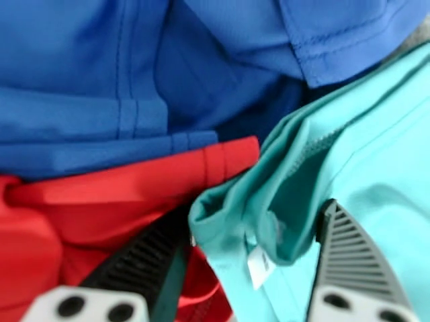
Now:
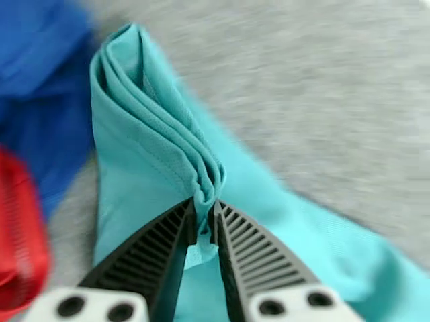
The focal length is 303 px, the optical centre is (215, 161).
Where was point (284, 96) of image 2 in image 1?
out of view
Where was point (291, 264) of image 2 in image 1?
on the gripper
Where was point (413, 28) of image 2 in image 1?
out of view
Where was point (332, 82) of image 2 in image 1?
out of view
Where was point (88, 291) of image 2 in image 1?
on the gripper
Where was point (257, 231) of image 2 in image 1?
on the gripper
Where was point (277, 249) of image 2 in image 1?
on the gripper
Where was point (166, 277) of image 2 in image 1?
on the gripper
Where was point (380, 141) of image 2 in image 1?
out of view
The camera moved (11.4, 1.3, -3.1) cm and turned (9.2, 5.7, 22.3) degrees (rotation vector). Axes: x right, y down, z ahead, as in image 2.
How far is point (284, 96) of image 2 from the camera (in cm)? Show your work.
Same point in image 1: out of view, so can't triangulate
Estimated depth ≈ 20.7 cm
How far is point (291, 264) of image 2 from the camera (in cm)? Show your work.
Same point in image 1: it moves with the camera, so can't triangulate
Estimated depth ≈ 9.0 cm
